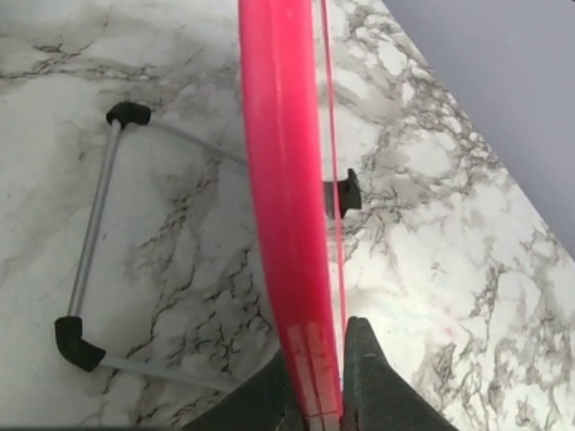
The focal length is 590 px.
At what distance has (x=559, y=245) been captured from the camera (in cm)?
64.2

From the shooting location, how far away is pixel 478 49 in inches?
25.73

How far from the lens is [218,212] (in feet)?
1.15

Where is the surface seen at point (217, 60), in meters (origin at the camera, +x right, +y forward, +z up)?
(-0.048, 0.425, 0.107)

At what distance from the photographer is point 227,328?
1.025 ft

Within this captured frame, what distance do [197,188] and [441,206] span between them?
9.95 inches

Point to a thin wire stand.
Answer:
[96,237]

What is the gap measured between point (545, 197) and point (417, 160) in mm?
237

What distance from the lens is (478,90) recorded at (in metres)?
0.67

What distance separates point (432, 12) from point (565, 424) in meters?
0.46

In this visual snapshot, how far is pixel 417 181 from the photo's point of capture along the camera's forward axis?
1.683 ft

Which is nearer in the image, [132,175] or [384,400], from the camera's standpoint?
[384,400]

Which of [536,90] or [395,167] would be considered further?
[536,90]

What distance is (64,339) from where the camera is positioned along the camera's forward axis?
26.0 centimetres

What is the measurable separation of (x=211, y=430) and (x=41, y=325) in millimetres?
204

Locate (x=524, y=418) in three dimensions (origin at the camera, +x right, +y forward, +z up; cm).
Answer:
(18.7, 43.2, -16.0)

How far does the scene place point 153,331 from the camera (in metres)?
0.29
